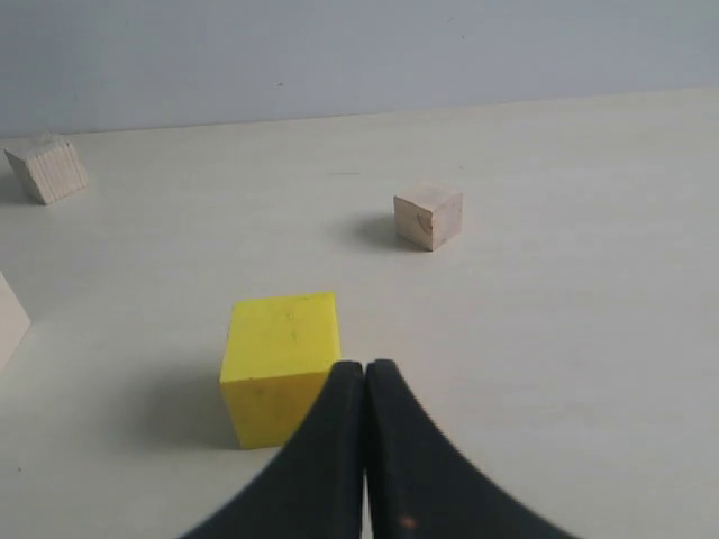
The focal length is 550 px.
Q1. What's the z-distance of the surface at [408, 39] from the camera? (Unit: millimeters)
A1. Roughly 611 millimeters.

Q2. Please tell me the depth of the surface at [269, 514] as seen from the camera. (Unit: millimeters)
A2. Roughly 64 millimeters.

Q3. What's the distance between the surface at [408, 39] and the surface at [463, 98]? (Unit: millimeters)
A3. Roughly 95 millimeters.

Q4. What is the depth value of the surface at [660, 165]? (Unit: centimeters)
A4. Roughly 51.6 centimeters.

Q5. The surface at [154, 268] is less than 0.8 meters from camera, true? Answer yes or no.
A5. Yes.

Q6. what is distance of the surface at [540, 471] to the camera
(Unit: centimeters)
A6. Roughly 29.5 centimeters.

